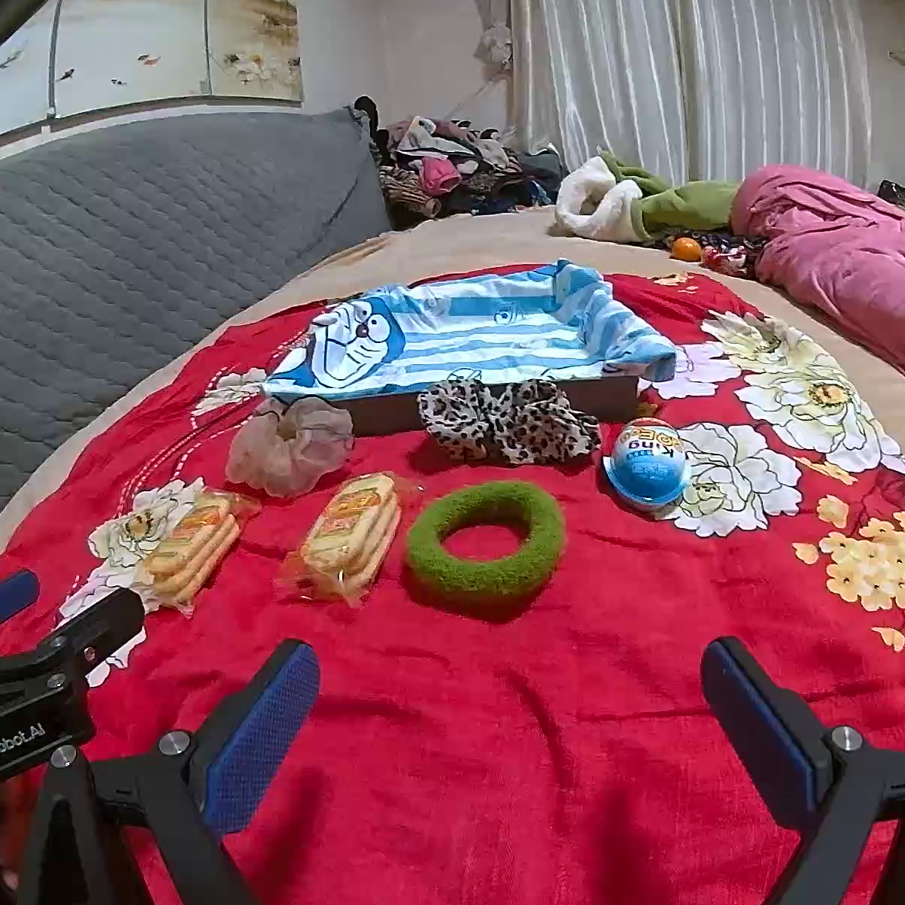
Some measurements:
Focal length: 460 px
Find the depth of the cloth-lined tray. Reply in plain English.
464 mm, roughly.

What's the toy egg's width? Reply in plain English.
50 mm

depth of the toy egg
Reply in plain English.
246 mm or so.

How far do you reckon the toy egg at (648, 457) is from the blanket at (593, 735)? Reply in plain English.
It's about 152 mm.

